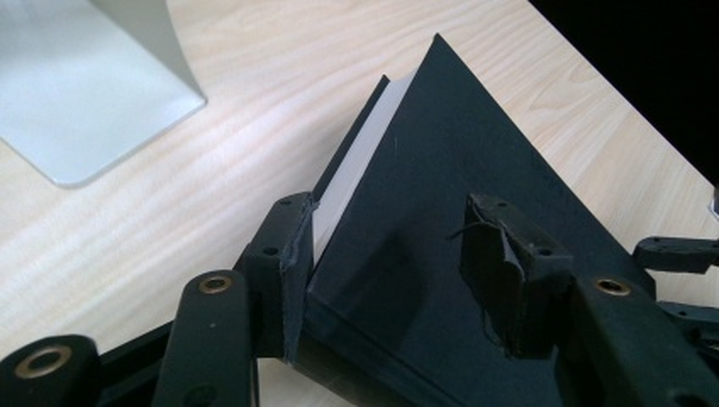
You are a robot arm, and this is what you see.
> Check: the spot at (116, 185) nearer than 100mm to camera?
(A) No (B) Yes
A
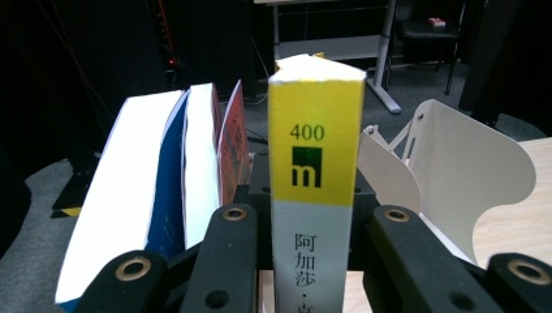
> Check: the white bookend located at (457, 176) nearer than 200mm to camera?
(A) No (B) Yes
A
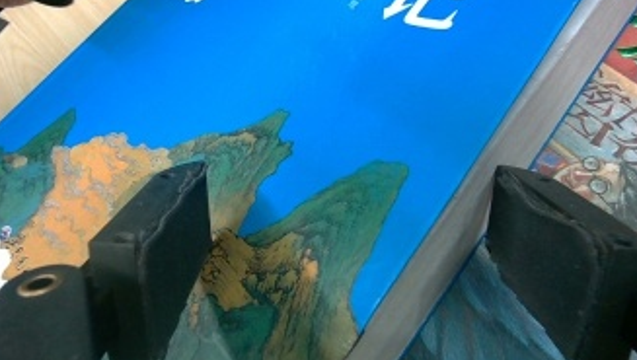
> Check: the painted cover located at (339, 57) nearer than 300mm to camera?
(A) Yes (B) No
A
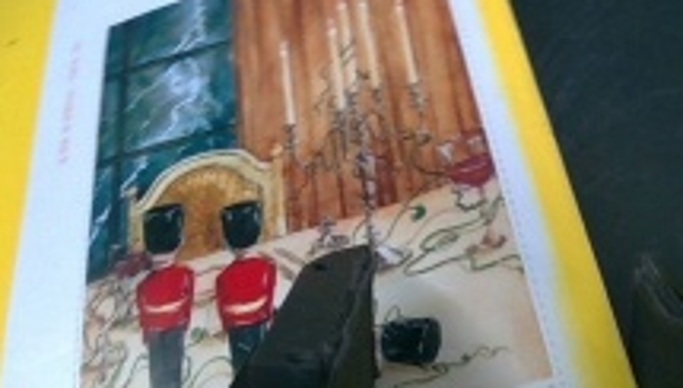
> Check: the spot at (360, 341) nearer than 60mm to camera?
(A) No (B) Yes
A
